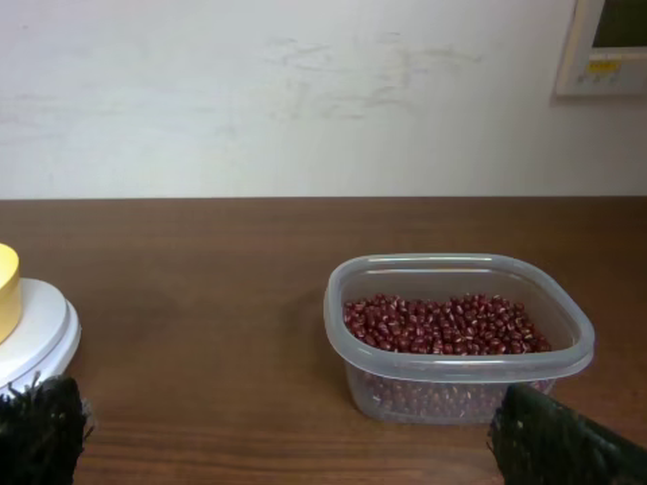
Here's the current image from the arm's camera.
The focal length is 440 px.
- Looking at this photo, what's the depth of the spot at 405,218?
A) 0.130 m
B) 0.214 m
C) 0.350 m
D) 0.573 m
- D
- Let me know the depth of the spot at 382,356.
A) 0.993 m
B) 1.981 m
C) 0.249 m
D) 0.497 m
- C
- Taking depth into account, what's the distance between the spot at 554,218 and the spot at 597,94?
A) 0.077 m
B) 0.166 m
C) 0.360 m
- B
